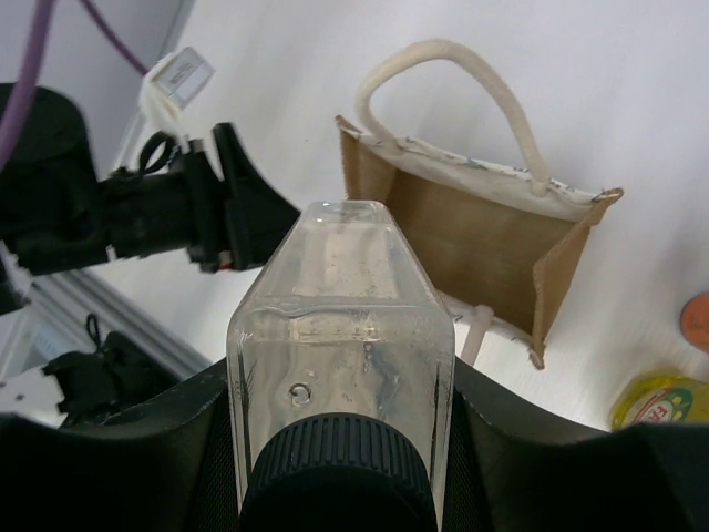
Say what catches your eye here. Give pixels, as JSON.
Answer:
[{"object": "clear bottle", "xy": [343, 333]}]

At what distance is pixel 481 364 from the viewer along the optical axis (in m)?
0.448

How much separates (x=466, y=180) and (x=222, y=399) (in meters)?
0.322

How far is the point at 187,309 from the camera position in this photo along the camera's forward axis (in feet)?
1.955

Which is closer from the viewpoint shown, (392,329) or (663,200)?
(392,329)

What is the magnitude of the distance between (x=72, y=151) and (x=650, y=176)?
458mm

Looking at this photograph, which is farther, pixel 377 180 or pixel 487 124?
pixel 487 124

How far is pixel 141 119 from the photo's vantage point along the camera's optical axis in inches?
25.73

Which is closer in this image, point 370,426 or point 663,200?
point 370,426

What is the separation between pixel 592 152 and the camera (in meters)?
0.419

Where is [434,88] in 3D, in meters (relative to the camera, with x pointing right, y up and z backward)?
(0.089, 0.202, -0.481)

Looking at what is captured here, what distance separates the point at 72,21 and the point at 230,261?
0.555 meters

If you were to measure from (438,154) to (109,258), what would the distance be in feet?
0.790

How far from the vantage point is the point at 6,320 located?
0.726m

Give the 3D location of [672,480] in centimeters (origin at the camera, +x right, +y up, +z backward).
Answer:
(2.4, -1.6, -3.3)

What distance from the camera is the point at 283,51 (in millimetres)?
559

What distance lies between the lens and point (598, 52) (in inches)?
16.57

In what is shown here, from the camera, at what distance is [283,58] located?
55.9 centimetres
